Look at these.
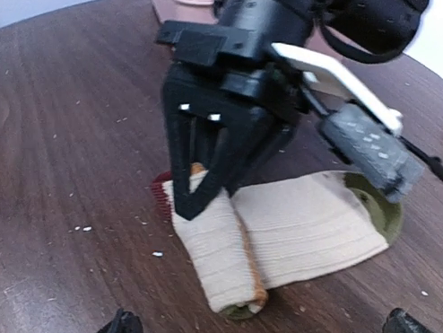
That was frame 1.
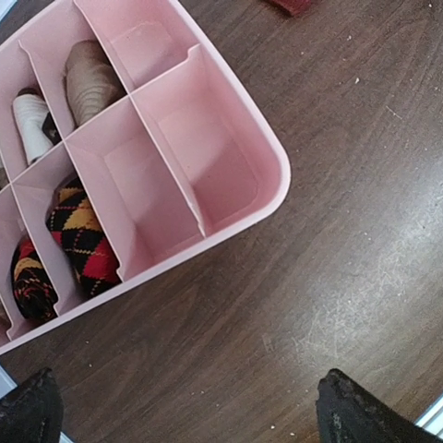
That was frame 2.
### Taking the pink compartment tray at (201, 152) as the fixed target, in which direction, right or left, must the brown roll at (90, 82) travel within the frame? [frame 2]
right

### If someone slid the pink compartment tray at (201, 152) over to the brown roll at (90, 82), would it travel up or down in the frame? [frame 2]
up

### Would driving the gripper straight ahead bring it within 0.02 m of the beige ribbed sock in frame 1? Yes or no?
no

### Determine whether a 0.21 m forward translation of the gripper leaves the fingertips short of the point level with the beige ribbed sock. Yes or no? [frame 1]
no

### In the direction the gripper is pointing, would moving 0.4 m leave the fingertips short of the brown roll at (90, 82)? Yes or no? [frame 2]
no

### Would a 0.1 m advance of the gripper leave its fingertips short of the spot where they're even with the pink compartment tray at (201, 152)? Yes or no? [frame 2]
yes

